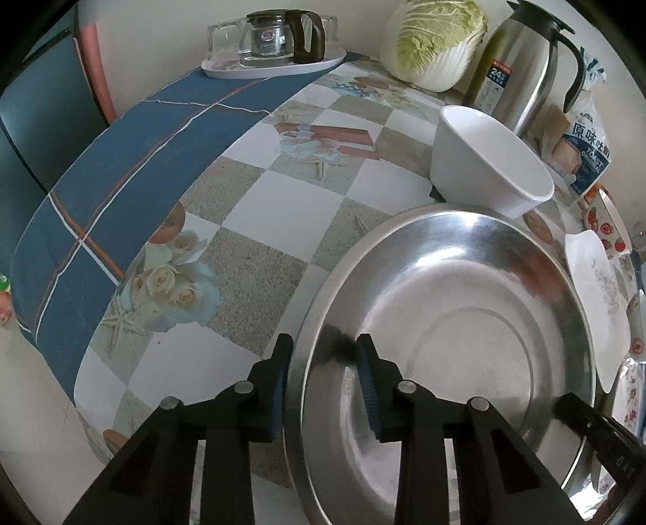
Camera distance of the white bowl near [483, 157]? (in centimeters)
11.9 centimeters
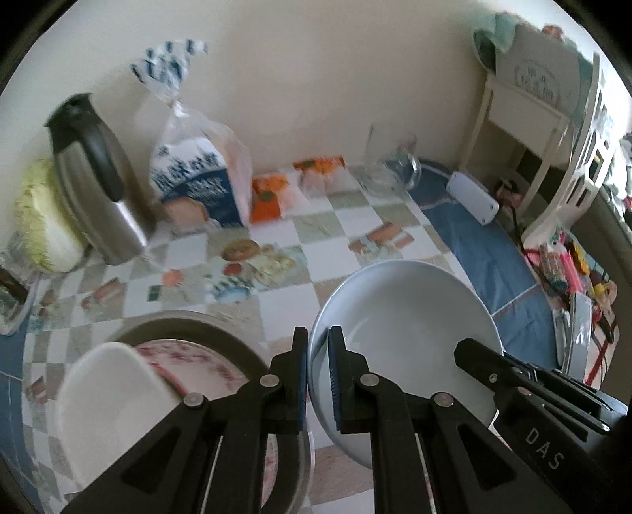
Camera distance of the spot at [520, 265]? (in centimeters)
32.3 centimeters
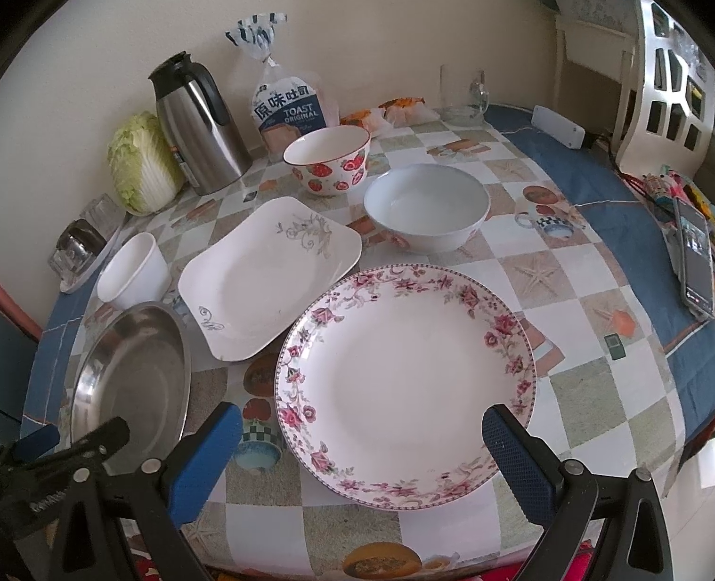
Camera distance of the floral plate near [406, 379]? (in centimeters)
19.9 centimeters
